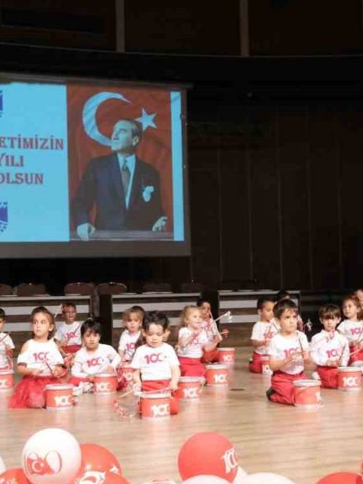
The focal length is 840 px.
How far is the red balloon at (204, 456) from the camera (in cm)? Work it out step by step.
Edge pixels: (176, 462), (238, 462)
Physical size ≈ 22.8 cm
Apparent size = 238 − 176 = 62 px
Distance from the camera = focal length × physical size ÷ apparent size = 840 × 22.8 ÷ 62 = 308.9 cm
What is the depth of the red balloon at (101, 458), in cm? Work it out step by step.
Edge pixels: (80, 463), (121, 467)
Physical size ≈ 16.2 cm
Apparent size = √((121 − 80)² + (467 − 463)²) = 41 px
Distance from the camera = focal length × physical size ÷ apparent size = 840 × 16.2 ÷ 41 = 331.9 cm
